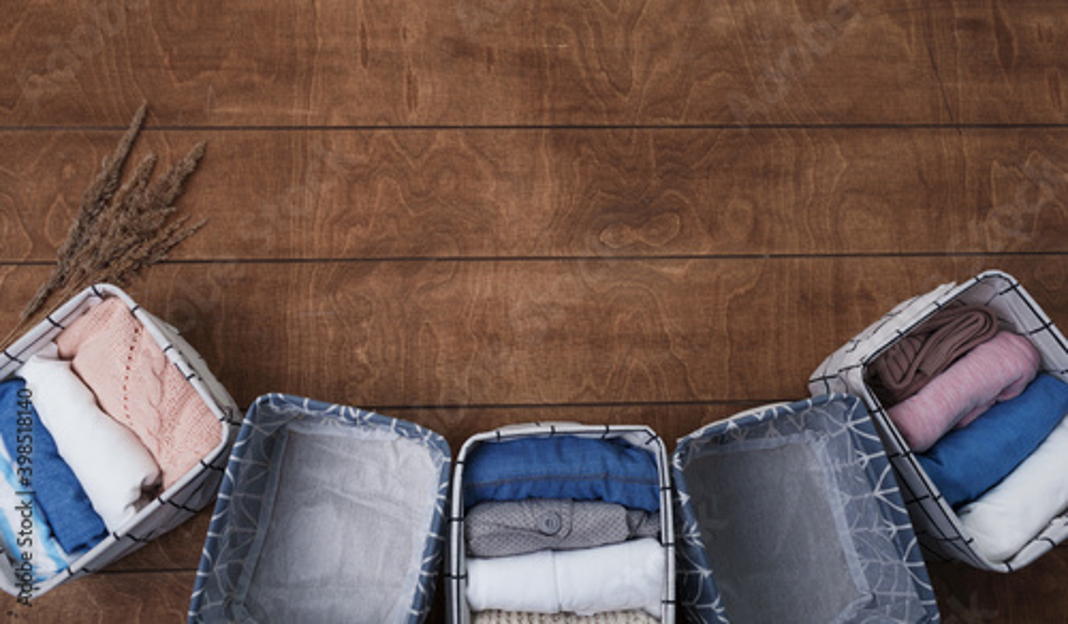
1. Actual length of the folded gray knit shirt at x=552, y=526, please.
approx. 18.4 cm
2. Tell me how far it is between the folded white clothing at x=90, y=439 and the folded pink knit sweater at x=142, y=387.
approx. 6.8 cm
